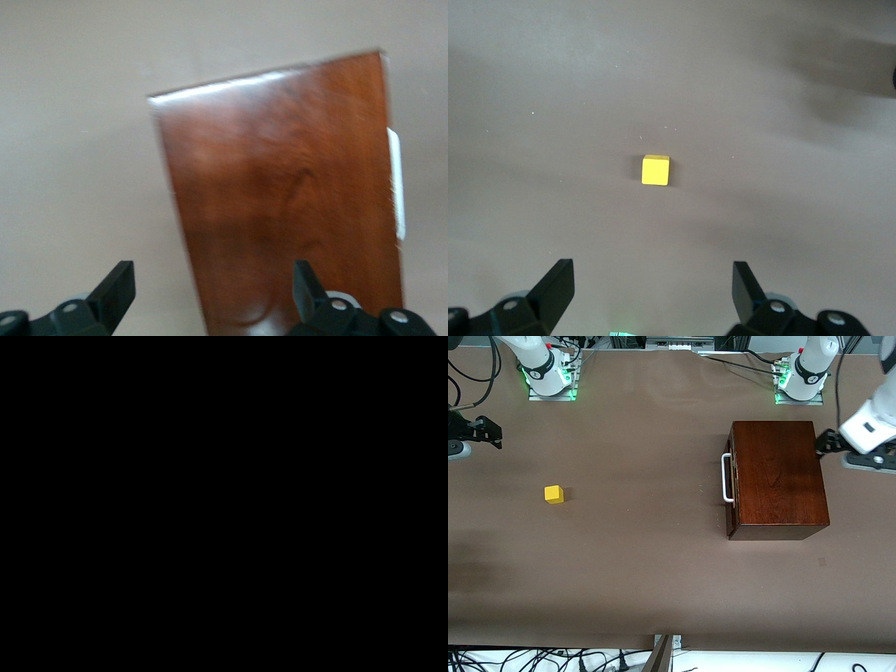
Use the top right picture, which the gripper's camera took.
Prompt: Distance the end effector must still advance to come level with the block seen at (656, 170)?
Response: 35.6 centimetres

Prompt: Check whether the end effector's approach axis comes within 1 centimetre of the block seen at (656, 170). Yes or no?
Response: No

